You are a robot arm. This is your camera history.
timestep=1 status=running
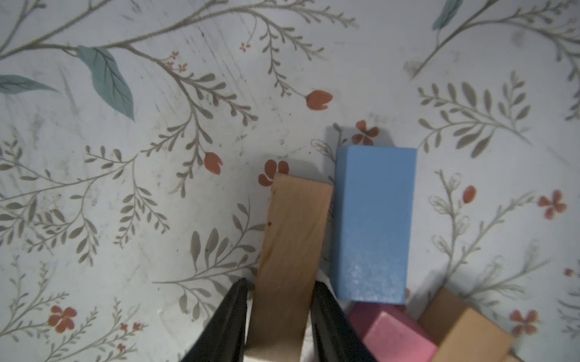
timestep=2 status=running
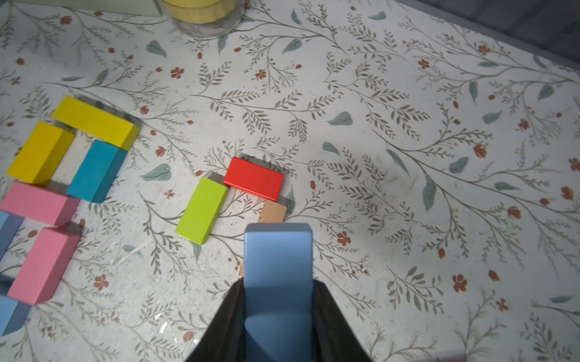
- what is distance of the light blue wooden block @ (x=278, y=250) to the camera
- Approx. 8.2 cm.
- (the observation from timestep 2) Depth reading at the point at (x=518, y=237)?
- Approx. 22.8 cm.
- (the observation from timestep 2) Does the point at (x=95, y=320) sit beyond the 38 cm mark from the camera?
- No.
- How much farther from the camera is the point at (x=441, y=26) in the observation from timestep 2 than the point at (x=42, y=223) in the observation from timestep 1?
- 19.1 cm.
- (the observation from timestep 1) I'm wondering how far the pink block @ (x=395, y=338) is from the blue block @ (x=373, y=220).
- Approx. 4.9 cm.
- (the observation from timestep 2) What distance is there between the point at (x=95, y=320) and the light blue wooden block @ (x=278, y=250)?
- Approx. 23.8 cm.
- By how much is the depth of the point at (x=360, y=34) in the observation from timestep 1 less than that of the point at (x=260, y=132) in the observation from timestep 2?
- 15.4 cm.
